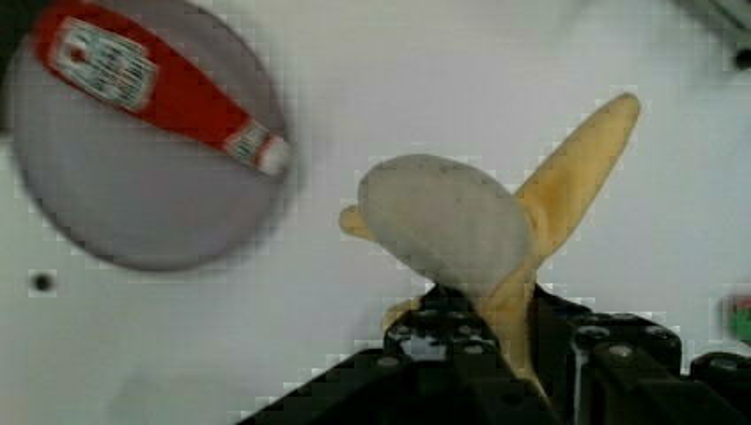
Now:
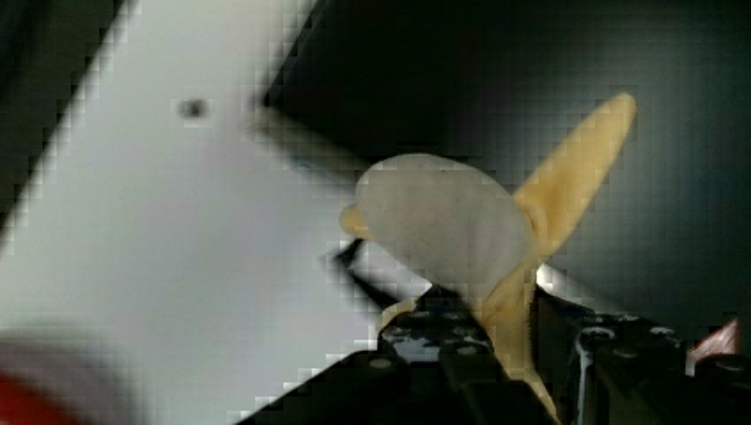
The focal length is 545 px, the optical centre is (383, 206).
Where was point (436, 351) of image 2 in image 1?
on the gripper
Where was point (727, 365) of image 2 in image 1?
on the gripper
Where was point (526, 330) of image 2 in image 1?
moved
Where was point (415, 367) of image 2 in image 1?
on the gripper
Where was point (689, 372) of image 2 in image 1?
on the gripper
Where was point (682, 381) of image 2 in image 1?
on the gripper
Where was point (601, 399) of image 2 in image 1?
on the gripper
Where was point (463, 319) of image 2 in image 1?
on the gripper
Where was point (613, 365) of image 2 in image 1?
on the gripper
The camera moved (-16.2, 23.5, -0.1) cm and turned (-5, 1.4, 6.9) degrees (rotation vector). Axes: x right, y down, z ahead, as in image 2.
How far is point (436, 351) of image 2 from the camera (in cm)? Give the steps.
Match in image 1: it moves with the camera, so can't triangulate
Estimated depth ≈ 11.3 cm
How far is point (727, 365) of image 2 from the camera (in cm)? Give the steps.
Match in image 1: it moves with the camera, so can't triangulate
Estimated depth ≈ 11.0 cm
